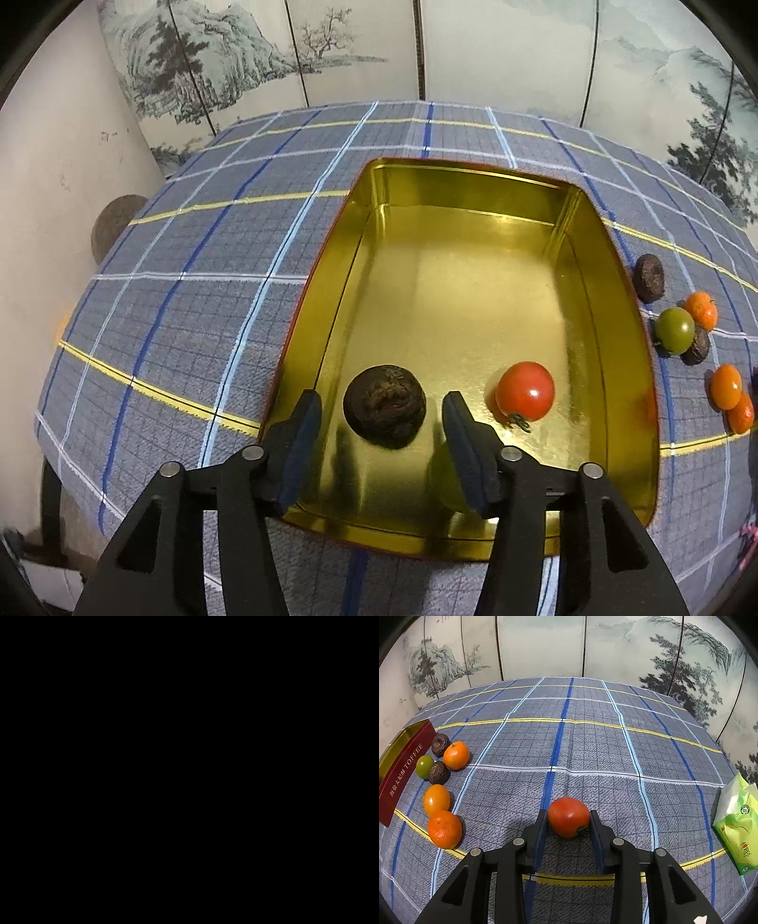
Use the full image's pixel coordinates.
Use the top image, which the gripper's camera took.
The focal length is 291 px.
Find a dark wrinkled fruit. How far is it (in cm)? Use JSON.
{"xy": [383, 411], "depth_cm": 12.6}
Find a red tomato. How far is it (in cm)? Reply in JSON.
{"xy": [525, 390], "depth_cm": 12.2}
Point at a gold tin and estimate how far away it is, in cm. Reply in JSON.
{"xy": [586, 294], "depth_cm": 16.7}
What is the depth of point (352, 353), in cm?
16.9
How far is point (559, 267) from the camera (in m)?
0.190
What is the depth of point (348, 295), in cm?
19.1
